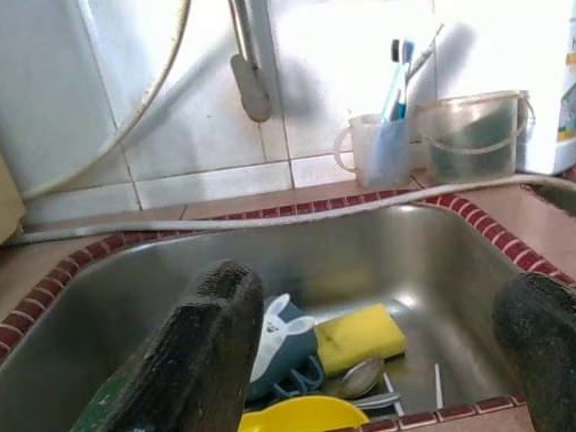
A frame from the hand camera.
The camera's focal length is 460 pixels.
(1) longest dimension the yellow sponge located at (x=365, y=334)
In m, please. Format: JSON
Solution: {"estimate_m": 0.092}
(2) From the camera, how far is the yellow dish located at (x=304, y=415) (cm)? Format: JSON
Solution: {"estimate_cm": 38.2}
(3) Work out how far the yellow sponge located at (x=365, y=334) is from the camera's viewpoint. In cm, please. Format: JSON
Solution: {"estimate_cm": 51.4}
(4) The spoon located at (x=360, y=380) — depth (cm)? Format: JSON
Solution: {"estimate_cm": 47.4}
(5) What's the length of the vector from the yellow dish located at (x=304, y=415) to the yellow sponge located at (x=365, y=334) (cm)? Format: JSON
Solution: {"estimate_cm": 15.0}
